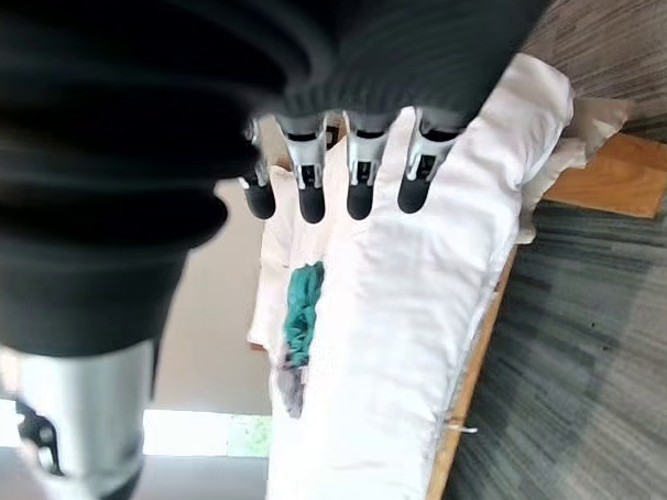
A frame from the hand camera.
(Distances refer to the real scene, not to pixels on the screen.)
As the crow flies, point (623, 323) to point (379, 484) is 20.9 inches.
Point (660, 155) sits 23.6 inches from the camera.
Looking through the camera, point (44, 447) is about 3.9 inches away.
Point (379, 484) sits 24.8 inches from the camera.
